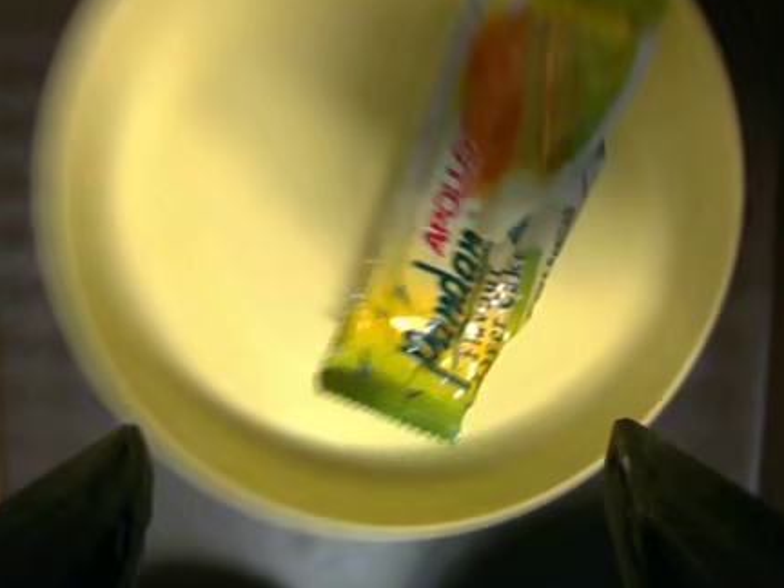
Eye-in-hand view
How far should I advance the hand so its fingertips are level with the smooth round pale yellow plate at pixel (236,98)? Use cm. Reply in plain English.
That'd be 9.4 centimeters.
In camera terms, does the TCP go up or down to point at the smooth round pale yellow plate? Reply in plain English.
Up in the wrist-cam view.
do i go right to grab the smooth round pale yellow plate? Reply YES or NO.
NO
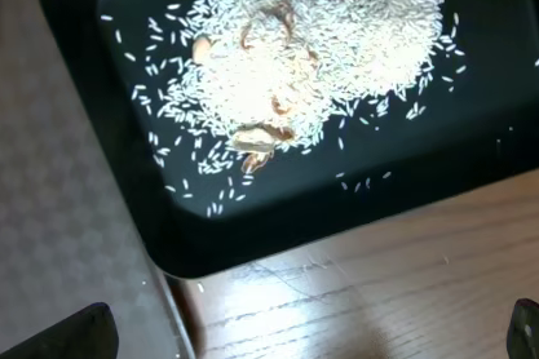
How far should I advance the hand so its fingertips are level with the black tray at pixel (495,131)? Use cm. Reply in plain English.
That'd be 18.2 centimeters.
do i go right to grab the black tray? Reply YES or NO.
YES
